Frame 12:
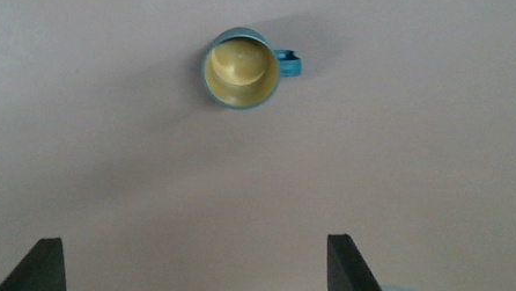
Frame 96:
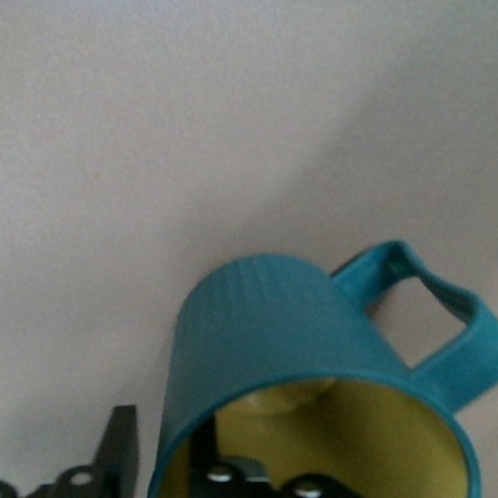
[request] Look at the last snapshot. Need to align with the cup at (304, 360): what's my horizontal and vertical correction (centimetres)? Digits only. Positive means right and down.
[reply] (3.6, -3.6)
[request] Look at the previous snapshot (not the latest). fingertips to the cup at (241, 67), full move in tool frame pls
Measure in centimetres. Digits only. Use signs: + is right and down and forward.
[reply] (3.2, -2.7, 41.1)
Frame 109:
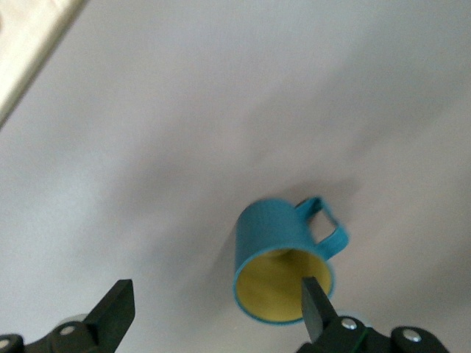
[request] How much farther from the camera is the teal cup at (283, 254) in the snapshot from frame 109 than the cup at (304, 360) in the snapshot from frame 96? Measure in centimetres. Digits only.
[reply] 18.2
